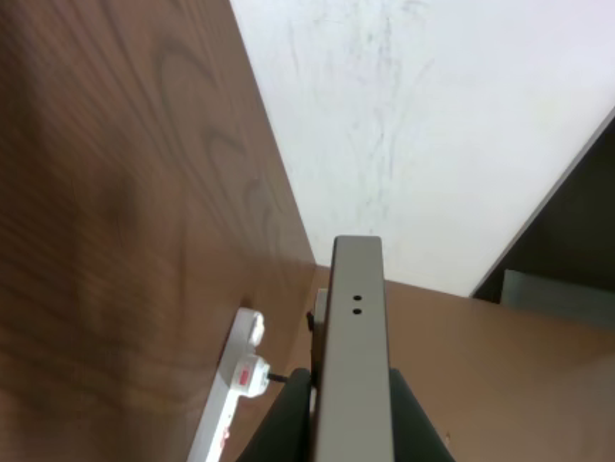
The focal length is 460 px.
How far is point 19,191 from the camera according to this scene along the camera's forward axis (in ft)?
0.827

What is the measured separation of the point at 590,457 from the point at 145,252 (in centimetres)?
89.6

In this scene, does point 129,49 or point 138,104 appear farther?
point 138,104

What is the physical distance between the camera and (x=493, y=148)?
0.503 m

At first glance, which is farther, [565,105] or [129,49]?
[565,105]

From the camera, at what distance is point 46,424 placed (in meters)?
0.315

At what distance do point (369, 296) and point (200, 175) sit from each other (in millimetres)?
383

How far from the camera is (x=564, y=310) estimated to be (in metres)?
0.954

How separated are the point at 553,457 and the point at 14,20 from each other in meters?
1.005

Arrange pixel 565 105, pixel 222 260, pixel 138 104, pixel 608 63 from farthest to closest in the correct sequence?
pixel 222 260 → pixel 565 105 → pixel 608 63 → pixel 138 104

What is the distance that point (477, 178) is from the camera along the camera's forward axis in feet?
1.858

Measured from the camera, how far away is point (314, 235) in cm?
92.8

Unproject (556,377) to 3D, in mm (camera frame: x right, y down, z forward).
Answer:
(508, 299, 898)

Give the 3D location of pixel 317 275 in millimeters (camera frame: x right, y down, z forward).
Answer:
(26, 104, 1101)

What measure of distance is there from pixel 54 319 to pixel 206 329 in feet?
0.845

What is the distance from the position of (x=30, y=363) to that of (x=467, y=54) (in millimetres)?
399

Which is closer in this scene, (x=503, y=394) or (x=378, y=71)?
(x=378, y=71)

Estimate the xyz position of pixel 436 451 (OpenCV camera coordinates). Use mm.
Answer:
(18, 30, 61)

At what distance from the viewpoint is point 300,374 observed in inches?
3.49

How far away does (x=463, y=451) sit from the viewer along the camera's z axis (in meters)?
0.865

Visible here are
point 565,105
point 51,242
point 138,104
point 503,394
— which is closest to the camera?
point 51,242

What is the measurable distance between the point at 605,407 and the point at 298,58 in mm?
884

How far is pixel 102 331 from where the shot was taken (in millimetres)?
351
